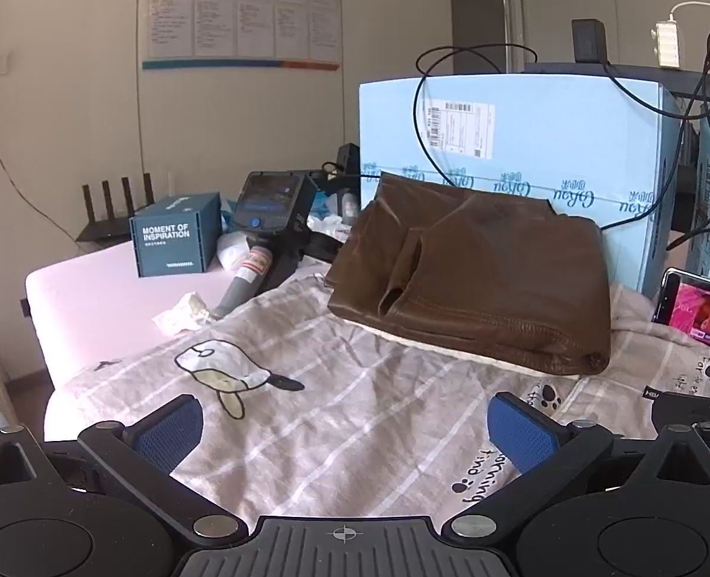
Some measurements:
<question>Checking: how far is the tall pale-blue cardboard box located at (508,145) from my camera right now (millimeters)?</question>
<answer>500 mm.</answer>
<question>Distance from camera: which is greater, the point at (452,110) or the point at (267,133)?</question>
<answer>The point at (267,133).</answer>
<question>the depth at the point at (542,387) (millimeters)?</question>
<answer>303 mm.</answer>
<question>What's the distance from my viewpoint to the point at (182,151) (millimeters)?</question>
<answer>1754 mm.</answer>
<question>What's the depth to the point at (208,517) (millimeters)?</question>
<answer>62 mm.</answer>
<question>How far off is the point at (344,476) from whoever took this picture (millimeters)?</question>
<answer>231 mm.</answer>
<question>Compute the depth of the point at (322,261) in camera coordinates. Give it in millimeters.</question>
<answer>514 mm.</answer>
<question>Can you measure the tall pale-blue cardboard box located at (508,145) to the point at (344,476) (millimeters)?</question>
<answer>436 mm.</answer>
